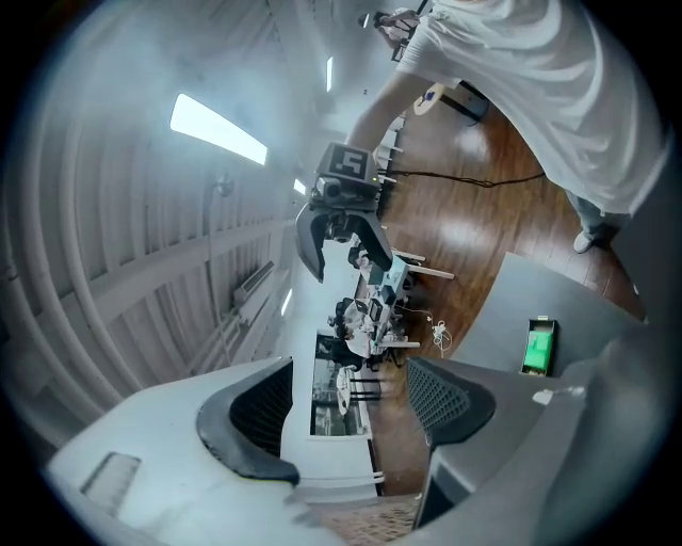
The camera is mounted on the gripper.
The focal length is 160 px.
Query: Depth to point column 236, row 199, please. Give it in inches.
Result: roughly 75.0in
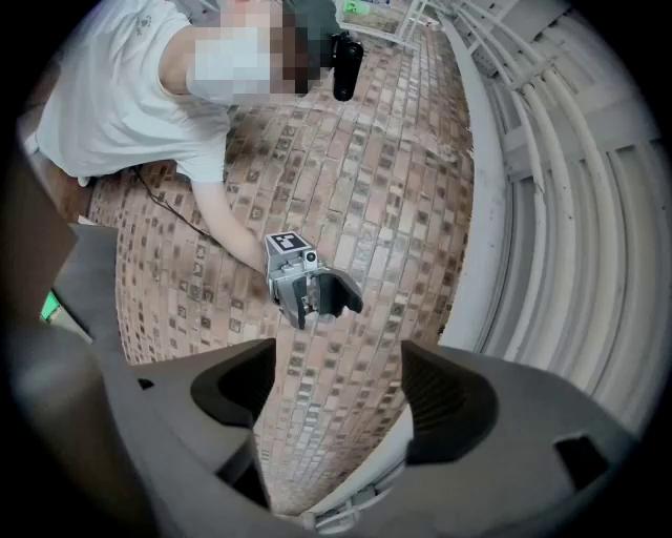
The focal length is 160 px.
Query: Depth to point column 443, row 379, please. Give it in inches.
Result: roughly 1.8in
